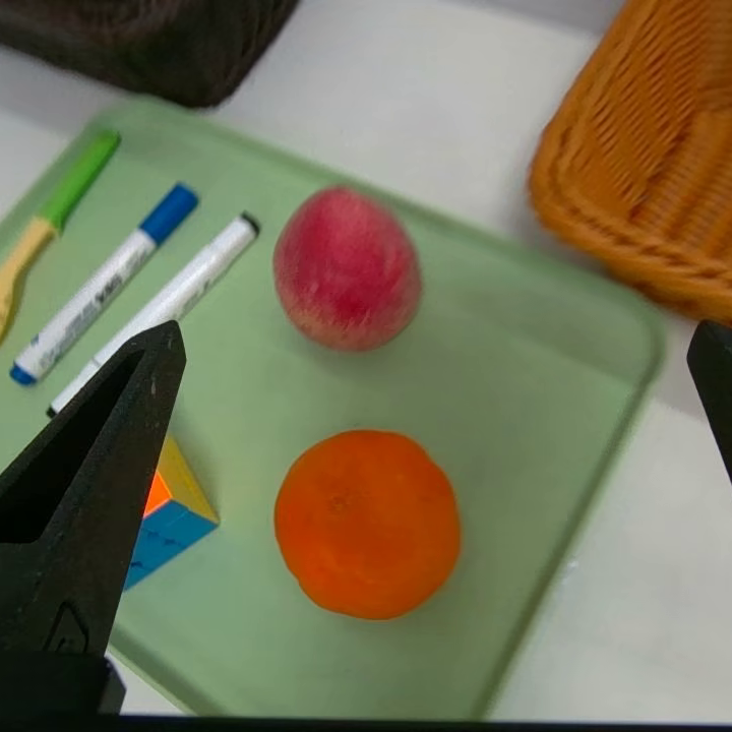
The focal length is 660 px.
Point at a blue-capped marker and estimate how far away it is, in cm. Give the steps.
Location: (84, 306)
Opposite edges: (16, 382), (190, 190)
Apparent size = sqrt((190 - 16)^2 + (382 - 190)^2) = 259 px
Real size ≈ 14.3 cm
Distance = focal length * real size / apparent size = 660 * 14.3 / 259 = 36.4 cm
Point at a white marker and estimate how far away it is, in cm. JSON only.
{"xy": [175, 298], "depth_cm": 35.6}
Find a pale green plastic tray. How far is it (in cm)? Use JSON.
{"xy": [509, 379], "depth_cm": 33.3}
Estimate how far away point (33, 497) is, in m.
0.088
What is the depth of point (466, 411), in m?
0.329
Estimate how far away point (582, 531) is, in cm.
29.1
